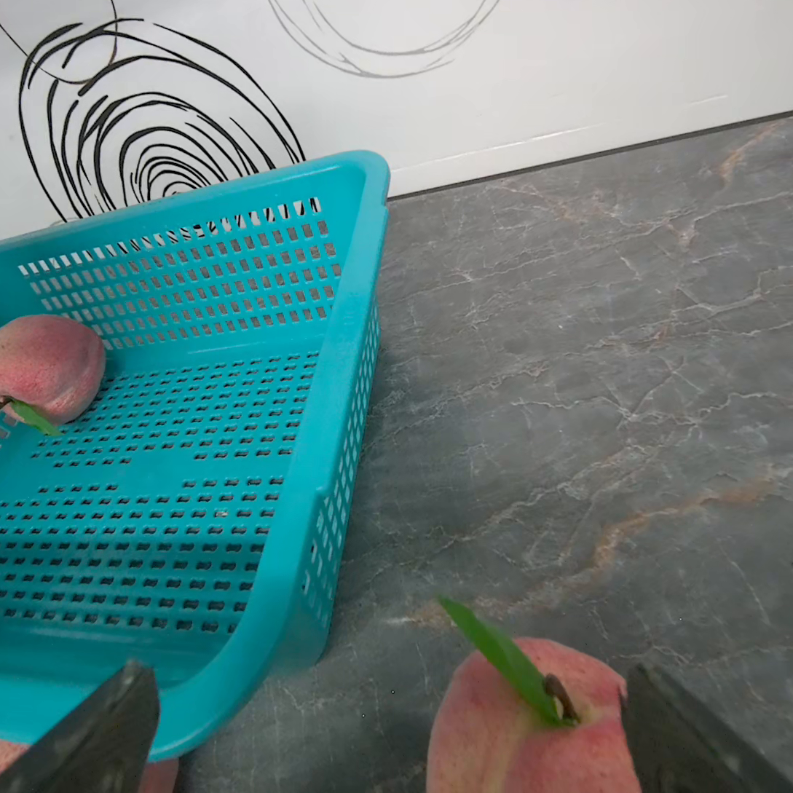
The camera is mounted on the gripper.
The remaining forward travel before the fingers are even with the leafy pink peach located at (531, 740) is 0.009 meters.
Judging by the wrist camera, the tool tip reaches alignment with the leafy pink peach located at (531, 740) by moving down.
Aligning the TCP with the leafy pink peach located at (531, 740) requires a shift to the right.
